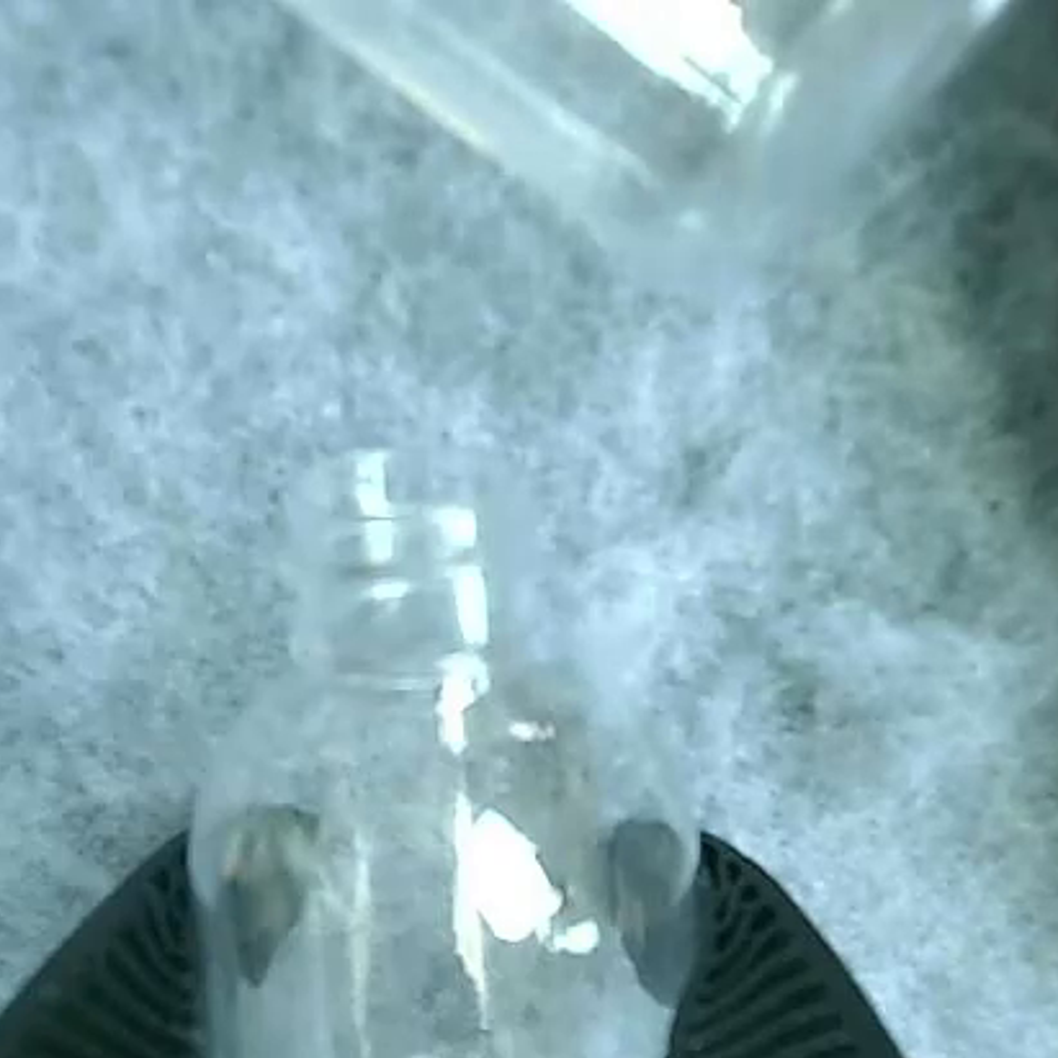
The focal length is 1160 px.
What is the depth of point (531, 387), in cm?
9.9
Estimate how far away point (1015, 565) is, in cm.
10.5
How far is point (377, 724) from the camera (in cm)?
10.0
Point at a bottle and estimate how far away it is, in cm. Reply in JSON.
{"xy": [449, 953], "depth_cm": 10.0}
